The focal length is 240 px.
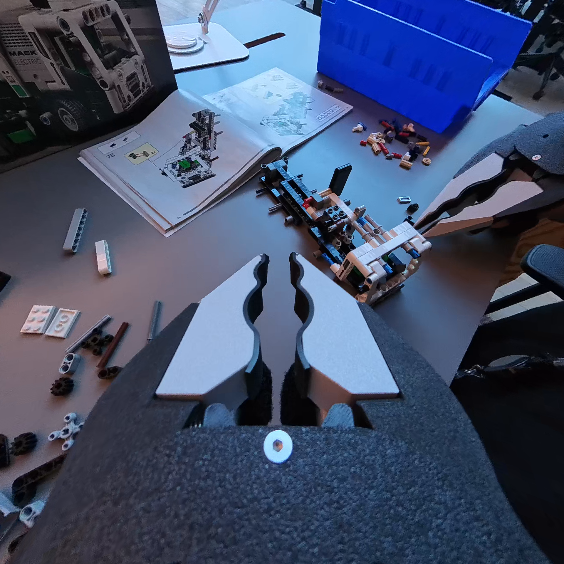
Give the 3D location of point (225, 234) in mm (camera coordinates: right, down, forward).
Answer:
(-64, -54, 266)

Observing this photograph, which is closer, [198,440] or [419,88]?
[198,440]

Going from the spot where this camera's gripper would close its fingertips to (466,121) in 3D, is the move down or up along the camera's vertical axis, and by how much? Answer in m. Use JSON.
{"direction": "up", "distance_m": 0.273}

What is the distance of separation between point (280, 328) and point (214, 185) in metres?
0.19

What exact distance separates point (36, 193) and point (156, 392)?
34.3 centimetres

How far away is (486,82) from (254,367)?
1.943 ft

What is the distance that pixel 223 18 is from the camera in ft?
1.75

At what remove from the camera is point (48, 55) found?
24.3 cm

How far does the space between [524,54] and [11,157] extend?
3964 mm

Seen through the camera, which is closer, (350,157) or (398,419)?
(398,419)

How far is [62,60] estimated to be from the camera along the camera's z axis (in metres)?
0.25

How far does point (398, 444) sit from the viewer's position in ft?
0.17

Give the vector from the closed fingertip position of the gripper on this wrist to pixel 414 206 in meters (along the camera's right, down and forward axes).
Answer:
(0.171, -0.083, 0.152)

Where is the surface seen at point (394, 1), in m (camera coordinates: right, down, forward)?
(0.219, -0.545, 0.460)

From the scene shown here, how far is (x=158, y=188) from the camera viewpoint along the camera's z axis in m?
0.28

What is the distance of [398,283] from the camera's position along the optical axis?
221 mm

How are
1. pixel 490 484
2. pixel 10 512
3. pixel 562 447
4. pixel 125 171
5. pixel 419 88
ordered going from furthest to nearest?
pixel 419 88
pixel 125 171
pixel 562 447
pixel 10 512
pixel 490 484

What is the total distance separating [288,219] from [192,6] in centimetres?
351.5

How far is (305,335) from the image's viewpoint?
0.267 ft

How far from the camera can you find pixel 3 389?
0.18 m

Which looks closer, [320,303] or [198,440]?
[198,440]

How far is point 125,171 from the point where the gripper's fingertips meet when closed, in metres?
0.27

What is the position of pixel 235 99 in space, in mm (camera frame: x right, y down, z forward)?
(-76, -296, 383)

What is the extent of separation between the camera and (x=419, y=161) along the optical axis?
360mm

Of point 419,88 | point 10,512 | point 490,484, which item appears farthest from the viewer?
point 419,88

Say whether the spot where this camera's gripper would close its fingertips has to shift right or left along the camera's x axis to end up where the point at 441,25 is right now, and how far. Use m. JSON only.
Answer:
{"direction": "right", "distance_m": 0.298}

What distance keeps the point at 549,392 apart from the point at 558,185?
0.604 ft
